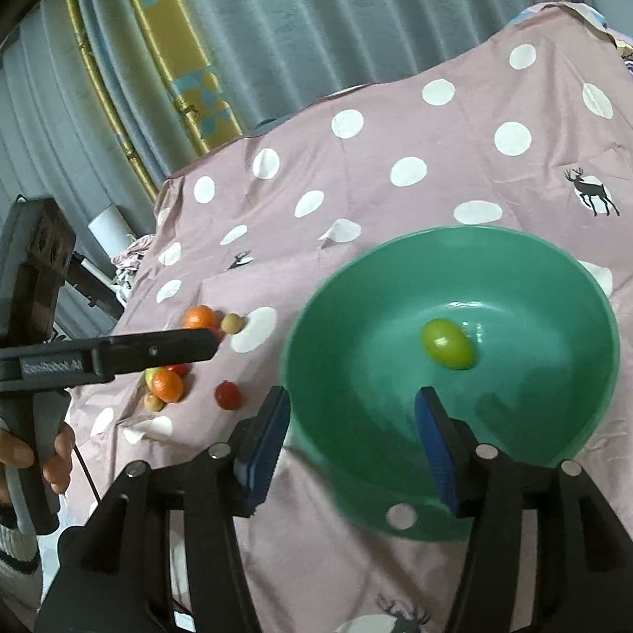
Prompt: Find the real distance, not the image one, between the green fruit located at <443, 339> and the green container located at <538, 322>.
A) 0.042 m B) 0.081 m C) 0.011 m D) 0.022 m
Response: B

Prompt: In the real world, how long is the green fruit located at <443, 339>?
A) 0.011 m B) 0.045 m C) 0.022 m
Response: B

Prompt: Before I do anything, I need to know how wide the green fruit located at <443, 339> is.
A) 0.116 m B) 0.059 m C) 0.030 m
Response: C

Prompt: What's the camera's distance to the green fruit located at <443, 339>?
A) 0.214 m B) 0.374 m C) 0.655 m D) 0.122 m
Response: A

